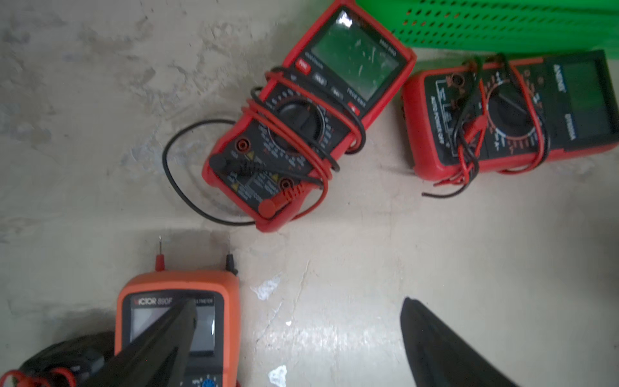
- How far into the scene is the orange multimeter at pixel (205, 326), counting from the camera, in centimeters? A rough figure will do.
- 15cm
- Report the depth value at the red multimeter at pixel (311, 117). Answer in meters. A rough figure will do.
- 0.15m
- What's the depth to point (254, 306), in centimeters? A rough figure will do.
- 19cm
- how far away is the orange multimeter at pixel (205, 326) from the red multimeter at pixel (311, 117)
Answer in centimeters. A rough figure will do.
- 15cm
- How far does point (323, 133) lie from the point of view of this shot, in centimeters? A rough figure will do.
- 15cm
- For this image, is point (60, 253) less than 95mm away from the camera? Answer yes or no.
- No
